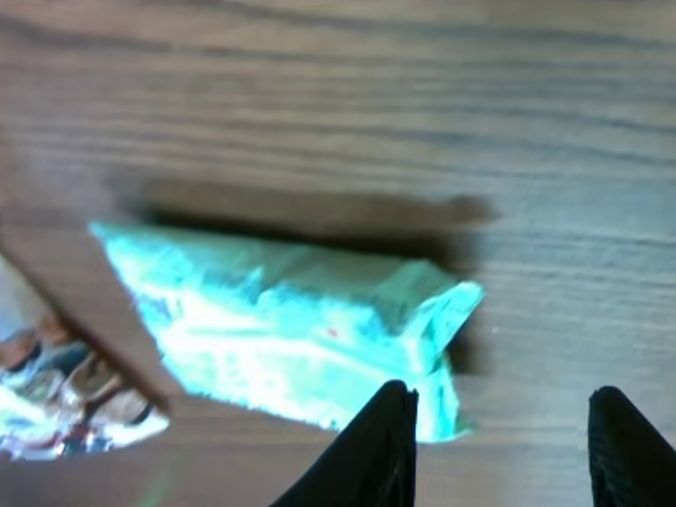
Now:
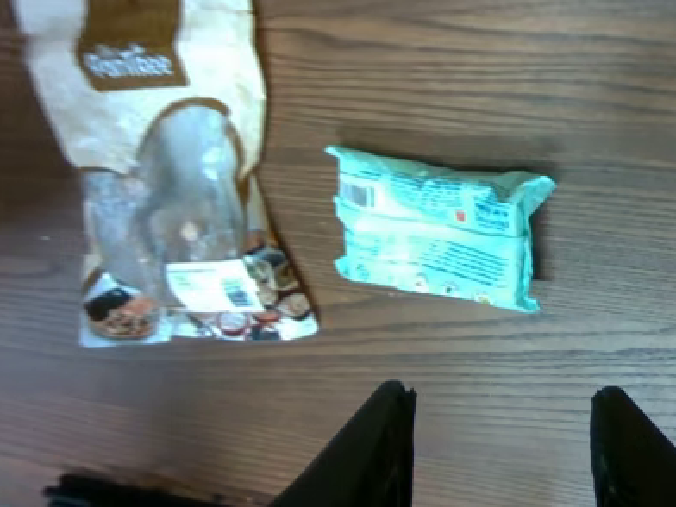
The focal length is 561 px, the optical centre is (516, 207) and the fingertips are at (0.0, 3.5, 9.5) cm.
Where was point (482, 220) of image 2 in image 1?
[368, 347]
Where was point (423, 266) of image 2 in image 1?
[291, 387]
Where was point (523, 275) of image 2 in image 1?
[443, 411]
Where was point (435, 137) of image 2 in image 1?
[273, 194]
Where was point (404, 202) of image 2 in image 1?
[237, 310]
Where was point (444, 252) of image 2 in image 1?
[319, 373]
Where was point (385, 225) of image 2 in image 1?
[215, 342]
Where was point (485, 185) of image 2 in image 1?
[363, 303]
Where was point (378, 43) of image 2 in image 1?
[125, 40]
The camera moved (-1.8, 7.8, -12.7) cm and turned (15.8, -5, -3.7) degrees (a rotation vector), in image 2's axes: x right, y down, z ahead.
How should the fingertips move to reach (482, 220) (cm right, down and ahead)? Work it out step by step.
Match in image 1: (368, 347)
Lens distortion: small
Corrected for the turn = (368, 347) rotated by (-15.8, 5, 3.7) degrees = (391, 513)
Parallax in y = 513 - 220 = 293 px
Pixels from centre = 513 - 207 = 306 px
Depth = (focal length * move down - pixels from centre * move ahead) / parallax = (561 * 7.8 - 306 * (-12.7)) / 293 = (4375.8 - (-3886.2)) / 293 = 8262 / 293 = 28.2 cm
Right of the camera = (x - centre x) * depth / focal length = (482 - 516) * 28.2 / 561 = -1.7 cm
Down from the camera = (y - centre y) * depth / focal length = (220 - 207) * 28.2 / 561 = 0.7 cm
From the fingertips = (right, down, depth) - fingertips = (-1.7, 0.7, 28.2) - (0.0, 3.5, 9.5) = (-1.7, -2.8, 18.7) cm
Between the fingers? no
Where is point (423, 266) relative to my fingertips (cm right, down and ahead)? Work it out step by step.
Match in image 1: (291, 387)
Lens distortion: small
Corrected for the turn = (291, 387) rotated by (-15.8, 5, 3.7) degrees = (303, 553)
Parallax in y = 553 - 266 = 287 px
Pixels from centre = 553 - 207 = 346 px
Depth = (focal length * move down - pixels from centre * move ahead) / parallax = (561 * 7.8 - 346 * (-12.7)) / 287 = (4375.8 - (-4394.2)) / 287 = 8770 / 287 = 30.6 cm
Right of the camera = (x - centre x) * depth / focal length = (423 - 516) * 30.6 / 561 = -5.1 cm
Down from the camera = (y - centre y) * depth / focal length = (266 - 207) * 30.6 / 561 = 3.2 cm
From the fingertips = (right, down, depth) - fingertips = (-5.1, 3.2, 30.6) - (0.0, 3.5, 9.5) = (-5.1, -0.3, 21.1) cm
Between the fingers? no
